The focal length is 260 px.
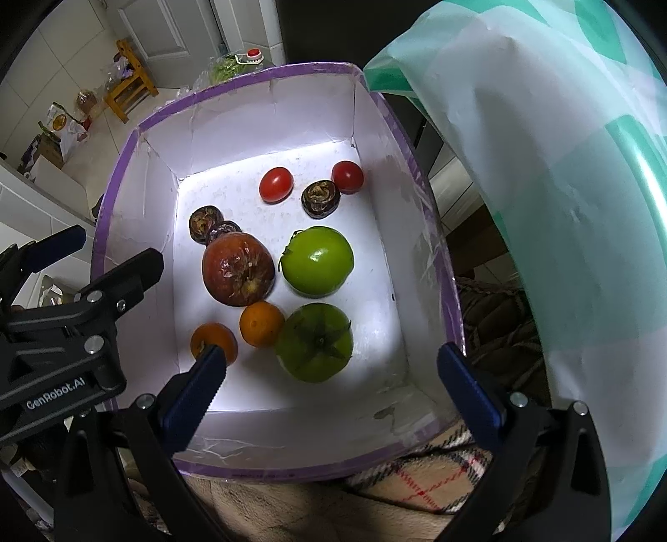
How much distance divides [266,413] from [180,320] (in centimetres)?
12.6

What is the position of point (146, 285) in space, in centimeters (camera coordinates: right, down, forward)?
(-8.0, 0.5, 8.9)

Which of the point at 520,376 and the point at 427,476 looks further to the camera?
the point at 520,376

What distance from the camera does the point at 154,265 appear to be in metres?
0.09

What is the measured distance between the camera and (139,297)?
0.263 ft

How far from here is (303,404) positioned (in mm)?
204

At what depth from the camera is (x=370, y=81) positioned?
0.11 meters

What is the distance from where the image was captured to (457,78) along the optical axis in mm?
58

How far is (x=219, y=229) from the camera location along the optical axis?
8.65 inches

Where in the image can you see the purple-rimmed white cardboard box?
[266,104]

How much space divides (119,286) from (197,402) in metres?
0.05

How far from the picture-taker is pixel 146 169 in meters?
0.20

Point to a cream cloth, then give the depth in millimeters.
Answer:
(425, 479), 106 millimeters

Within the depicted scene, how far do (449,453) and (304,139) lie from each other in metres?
0.32

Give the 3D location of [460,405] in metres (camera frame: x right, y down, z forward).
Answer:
(0.047, 0.049, 0.078)

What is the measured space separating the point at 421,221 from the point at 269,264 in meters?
0.12

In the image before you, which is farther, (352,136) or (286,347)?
(352,136)

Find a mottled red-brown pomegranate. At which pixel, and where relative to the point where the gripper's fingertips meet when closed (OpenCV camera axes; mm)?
(238, 269), offset (-70, -40, 48)

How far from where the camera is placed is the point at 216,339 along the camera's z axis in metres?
0.19

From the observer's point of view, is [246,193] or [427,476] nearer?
[427,476]
